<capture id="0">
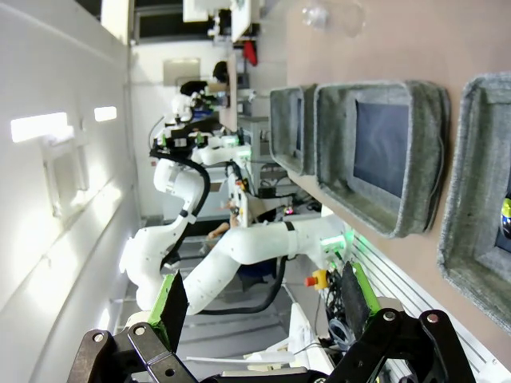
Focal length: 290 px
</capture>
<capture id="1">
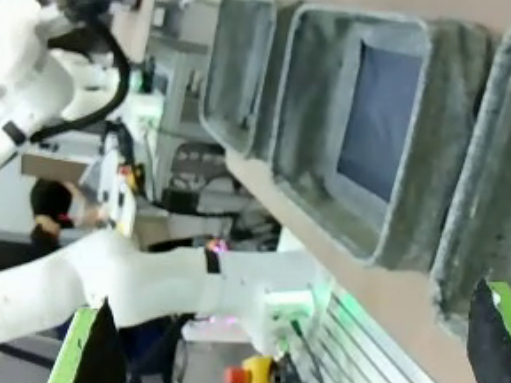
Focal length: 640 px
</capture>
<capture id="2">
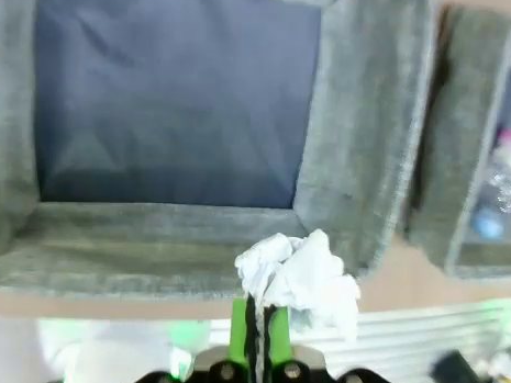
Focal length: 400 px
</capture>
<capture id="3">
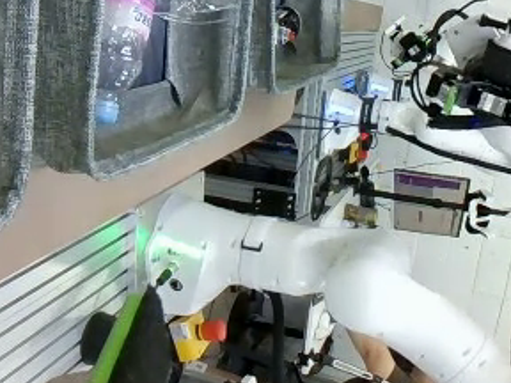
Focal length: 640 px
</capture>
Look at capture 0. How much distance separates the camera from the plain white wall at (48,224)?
about 7.0 feet
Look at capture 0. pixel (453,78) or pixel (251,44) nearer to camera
pixel (453,78)
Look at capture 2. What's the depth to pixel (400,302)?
about 1.3 feet
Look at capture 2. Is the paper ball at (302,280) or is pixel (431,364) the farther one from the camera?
pixel (431,364)
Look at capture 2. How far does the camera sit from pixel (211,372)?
about 0.3 feet
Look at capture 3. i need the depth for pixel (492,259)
about 11.8 feet
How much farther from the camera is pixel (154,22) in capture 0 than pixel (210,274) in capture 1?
13.0 feet
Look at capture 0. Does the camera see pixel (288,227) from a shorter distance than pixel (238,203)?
yes
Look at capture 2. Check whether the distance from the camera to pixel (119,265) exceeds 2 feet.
no
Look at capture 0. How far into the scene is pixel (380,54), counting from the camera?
about 1.5 feet
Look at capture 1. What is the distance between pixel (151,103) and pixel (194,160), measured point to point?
about 0.9 feet
